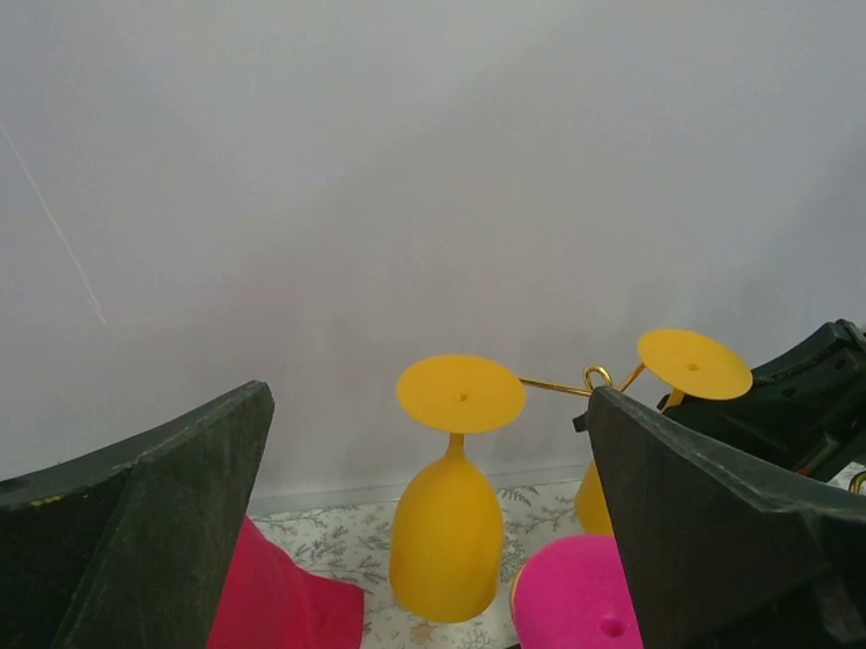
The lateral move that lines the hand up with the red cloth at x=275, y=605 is 12.4 cm left.
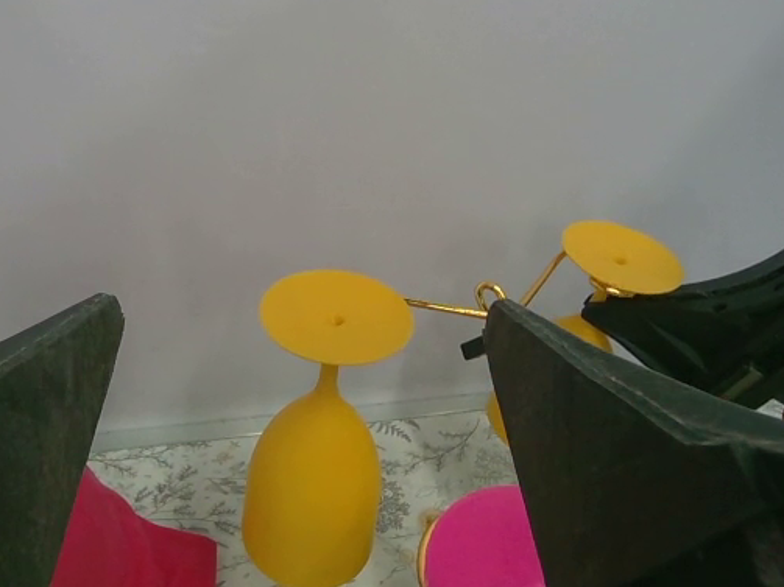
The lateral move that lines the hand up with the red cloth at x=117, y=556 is 12.8 cm left.
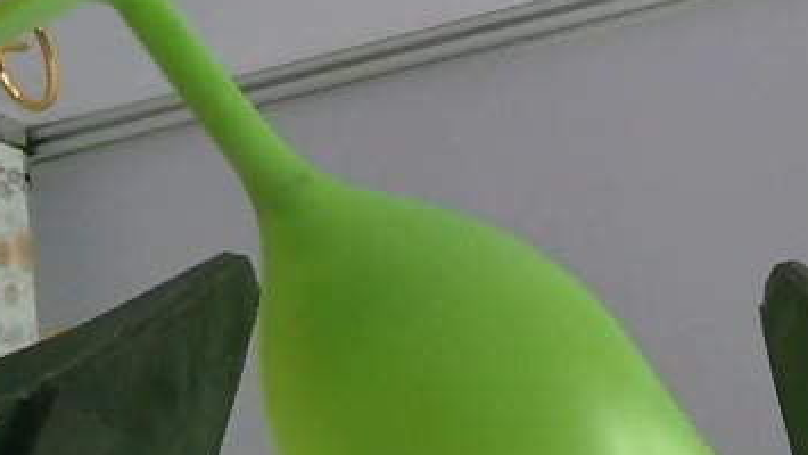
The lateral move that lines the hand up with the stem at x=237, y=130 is 4.8 cm left.
